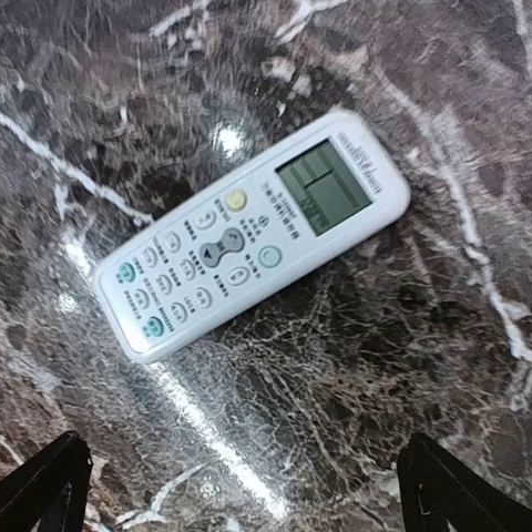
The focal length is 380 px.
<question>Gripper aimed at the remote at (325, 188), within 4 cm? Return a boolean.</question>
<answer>False</answer>
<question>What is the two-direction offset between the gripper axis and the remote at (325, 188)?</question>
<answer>2.9 cm to the right, 5.4 cm up</answer>
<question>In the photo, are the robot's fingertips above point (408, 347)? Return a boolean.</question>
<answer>False</answer>
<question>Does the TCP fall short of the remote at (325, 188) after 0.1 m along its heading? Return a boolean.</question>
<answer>False</answer>
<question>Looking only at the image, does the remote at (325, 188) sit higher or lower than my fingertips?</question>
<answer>Higher</answer>
